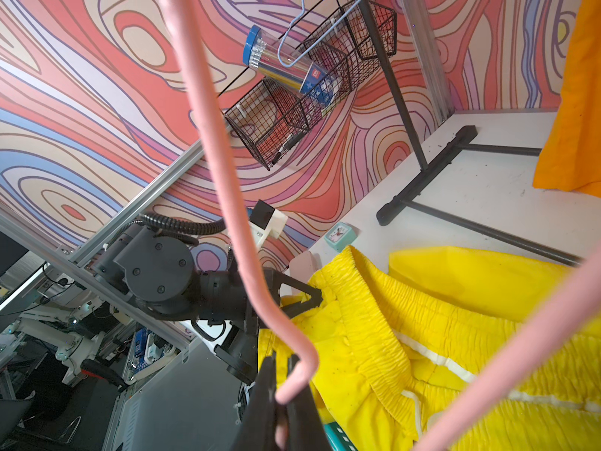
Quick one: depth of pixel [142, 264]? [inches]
Depth: 8.7 in.
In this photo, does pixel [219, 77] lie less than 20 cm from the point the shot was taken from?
No.
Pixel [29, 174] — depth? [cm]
48.8 cm from the camera.
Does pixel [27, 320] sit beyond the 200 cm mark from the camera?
No.
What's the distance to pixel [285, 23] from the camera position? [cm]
57.5 cm, roughly.
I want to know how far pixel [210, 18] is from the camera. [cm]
Roughly 51.8 cm.
